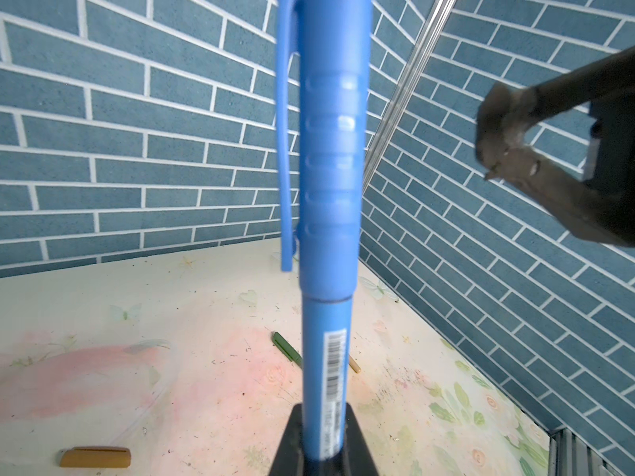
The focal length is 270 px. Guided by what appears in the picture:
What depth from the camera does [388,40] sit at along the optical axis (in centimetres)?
60.9

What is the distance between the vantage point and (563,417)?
56.2 cm

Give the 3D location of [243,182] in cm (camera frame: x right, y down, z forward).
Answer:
(-15.3, -10.4, 55.9)

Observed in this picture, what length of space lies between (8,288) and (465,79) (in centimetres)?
90.2

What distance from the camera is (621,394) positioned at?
1.642ft

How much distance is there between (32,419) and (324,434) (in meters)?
0.382

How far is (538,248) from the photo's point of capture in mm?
570

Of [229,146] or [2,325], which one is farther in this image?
[229,146]

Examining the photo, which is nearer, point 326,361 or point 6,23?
point 326,361

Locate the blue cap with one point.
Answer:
(332,165)

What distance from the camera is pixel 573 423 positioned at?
0.551 meters

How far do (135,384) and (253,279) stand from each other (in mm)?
265

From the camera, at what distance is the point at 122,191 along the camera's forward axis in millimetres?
418

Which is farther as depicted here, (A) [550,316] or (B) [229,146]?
(A) [550,316]

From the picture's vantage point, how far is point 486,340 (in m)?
0.653

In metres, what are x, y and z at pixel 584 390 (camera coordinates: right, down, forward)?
(0.565, 0.301, 0.536)

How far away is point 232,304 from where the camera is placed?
1.590 feet

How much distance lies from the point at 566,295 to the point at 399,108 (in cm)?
55.9
